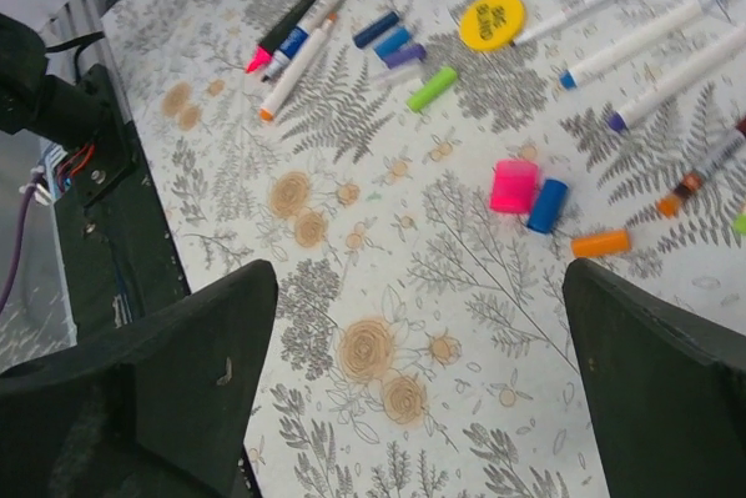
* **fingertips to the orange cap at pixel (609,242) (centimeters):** 18
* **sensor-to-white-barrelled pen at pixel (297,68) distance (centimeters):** 47
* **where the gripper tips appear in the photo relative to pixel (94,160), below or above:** below
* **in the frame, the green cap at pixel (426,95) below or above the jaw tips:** above
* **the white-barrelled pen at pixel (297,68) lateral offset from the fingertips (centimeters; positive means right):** -11
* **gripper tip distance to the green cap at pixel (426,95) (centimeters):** 26
